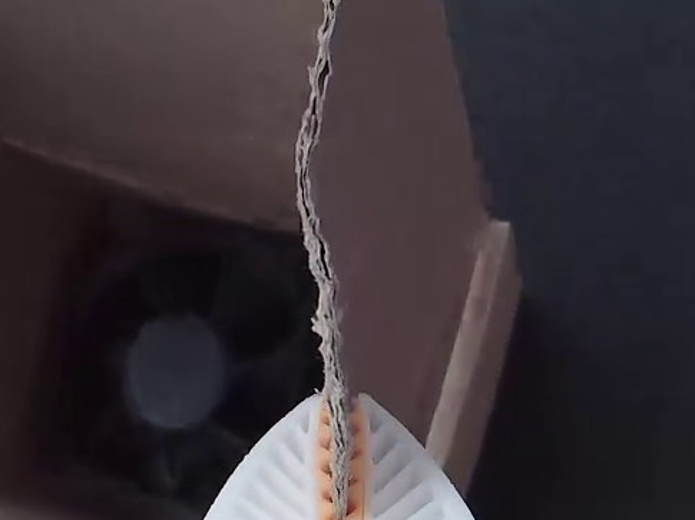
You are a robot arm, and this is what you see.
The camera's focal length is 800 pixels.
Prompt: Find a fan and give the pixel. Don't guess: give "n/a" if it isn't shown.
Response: 172,367

